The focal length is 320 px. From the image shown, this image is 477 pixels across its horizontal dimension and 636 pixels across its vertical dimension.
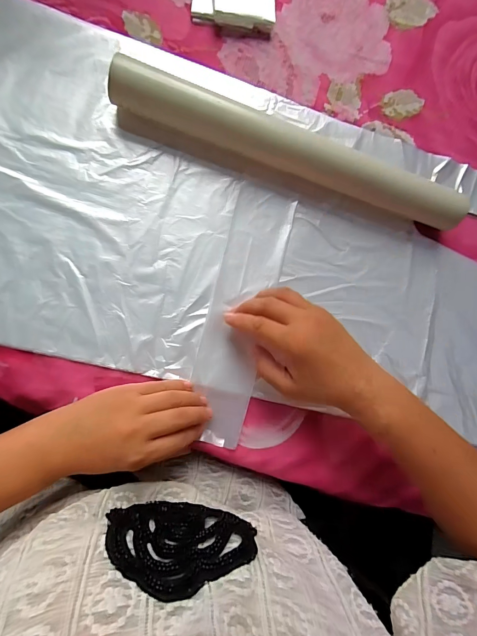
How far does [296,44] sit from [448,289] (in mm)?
307

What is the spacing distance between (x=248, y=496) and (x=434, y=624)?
6.51 inches

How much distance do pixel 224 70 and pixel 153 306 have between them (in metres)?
0.246

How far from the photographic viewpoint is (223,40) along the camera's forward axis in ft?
1.060

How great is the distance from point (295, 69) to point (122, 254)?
0.864 ft

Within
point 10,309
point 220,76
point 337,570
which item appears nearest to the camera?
point 337,570

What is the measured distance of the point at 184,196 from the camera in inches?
12.28

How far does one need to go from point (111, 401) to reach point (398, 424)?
230 millimetres

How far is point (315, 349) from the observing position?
25.6 centimetres

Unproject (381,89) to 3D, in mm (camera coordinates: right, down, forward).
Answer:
(158, -252, 356)

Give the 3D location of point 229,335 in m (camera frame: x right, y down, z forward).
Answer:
(-0.009, 0.017, 0.314)

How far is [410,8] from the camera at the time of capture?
1.187 ft

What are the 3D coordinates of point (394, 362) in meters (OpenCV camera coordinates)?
(0.168, 0.048, 0.346)

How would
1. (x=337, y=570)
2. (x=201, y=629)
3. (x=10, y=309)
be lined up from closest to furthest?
1. (x=201, y=629)
2. (x=337, y=570)
3. (x=10, y=309)

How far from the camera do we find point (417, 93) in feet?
1.190

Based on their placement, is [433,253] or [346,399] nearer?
[346,399]

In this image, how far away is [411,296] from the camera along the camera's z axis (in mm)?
351

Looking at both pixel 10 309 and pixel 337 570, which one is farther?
pixel 10 309

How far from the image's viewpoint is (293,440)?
0.327m

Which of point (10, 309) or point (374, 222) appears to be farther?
point (374, 222)

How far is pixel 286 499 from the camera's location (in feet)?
1.138

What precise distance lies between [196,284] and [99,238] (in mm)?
98

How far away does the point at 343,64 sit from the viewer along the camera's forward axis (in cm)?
34.6
